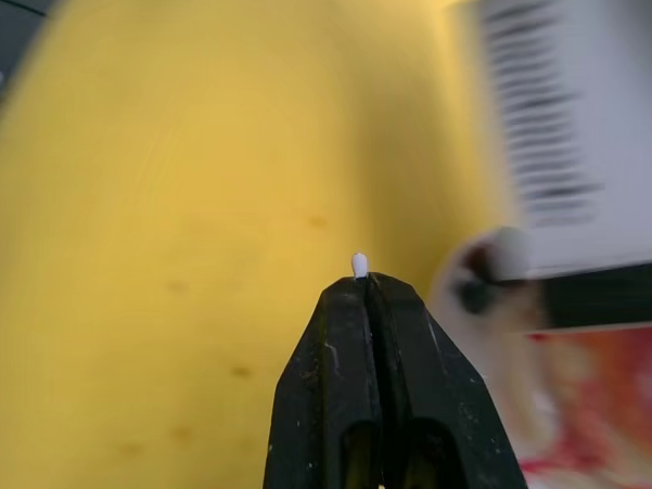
What's the camera's distance to the point at x=404, y=344? No need to be exact. Answer: Estimated at 68mm.
Ranking the point at x=356, y=73 and the point at x=400, y=484 by distance from the camera, which comes out farther? Answer: That's the point at x=356, y=73.
How far is it from the point at x=245, y=235 over to the point at x=409, y=374? No need to be exact. Answer: Close to 100mm.
what is distance of the point at x=245, y=235 to the camera
No need to be exact. Answer: About 151mm.
